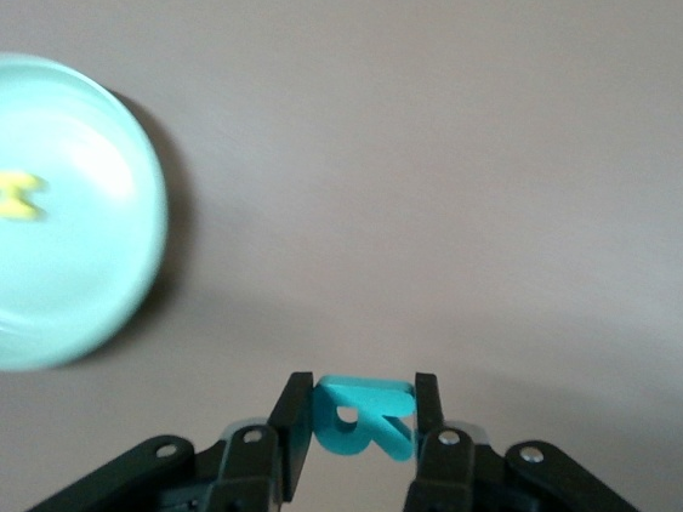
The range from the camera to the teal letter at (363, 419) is 6 in.
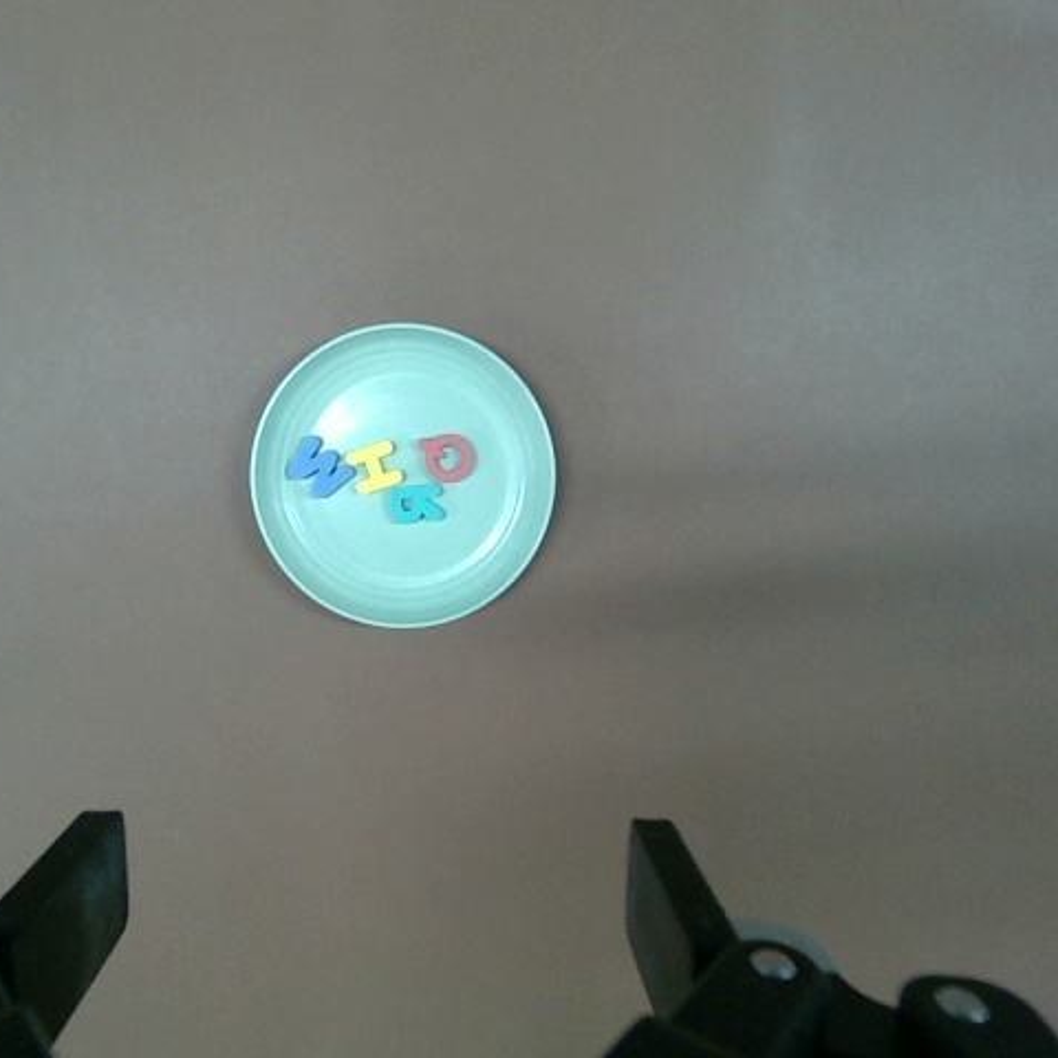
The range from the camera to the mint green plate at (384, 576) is 23 in.
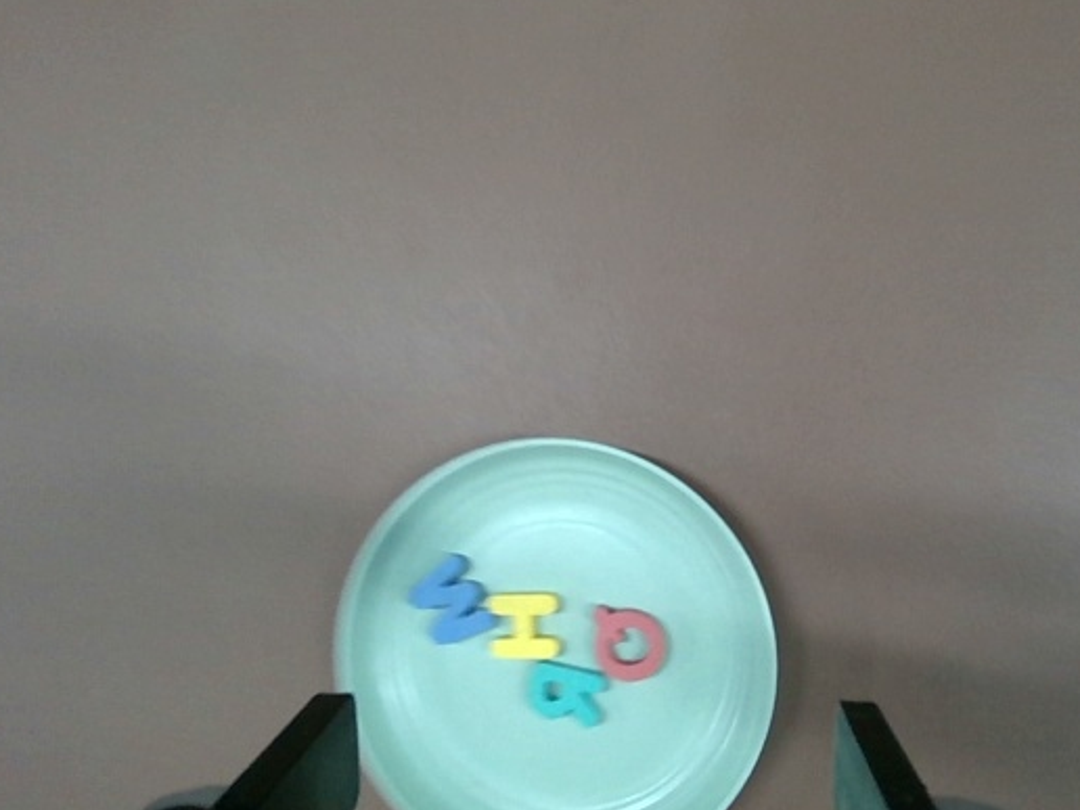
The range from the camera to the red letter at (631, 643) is 15 in.
